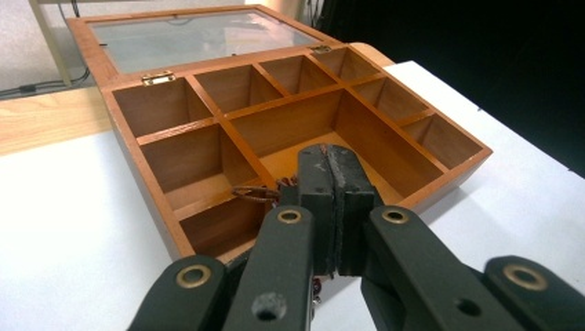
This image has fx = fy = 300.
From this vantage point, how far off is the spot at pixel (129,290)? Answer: 182 millimeters
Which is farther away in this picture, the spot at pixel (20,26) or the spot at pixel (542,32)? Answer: the spot at pixel (20,26)
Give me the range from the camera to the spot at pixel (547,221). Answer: 285 millimeters
